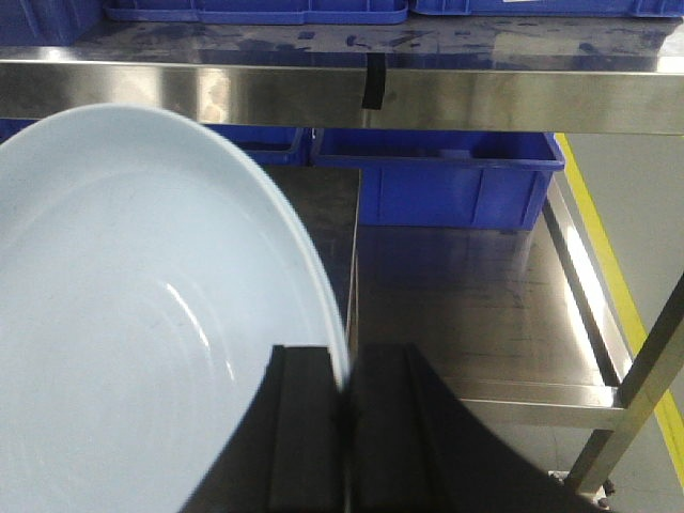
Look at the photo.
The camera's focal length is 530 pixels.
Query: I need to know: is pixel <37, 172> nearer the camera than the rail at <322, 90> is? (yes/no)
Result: Yes.
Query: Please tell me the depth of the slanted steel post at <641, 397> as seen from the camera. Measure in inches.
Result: The slanted steel post at <641, 397> sits 29.7 inches from the camera.
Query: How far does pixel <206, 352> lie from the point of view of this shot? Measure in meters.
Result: In this image, the depth of pixel <206, 352> is roughly 0.160 meters.
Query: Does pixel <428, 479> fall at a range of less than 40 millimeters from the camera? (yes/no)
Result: No.
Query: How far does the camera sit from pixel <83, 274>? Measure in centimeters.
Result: Looking through the camera, pixel <83, 274> is about 17.7 centimeters away.
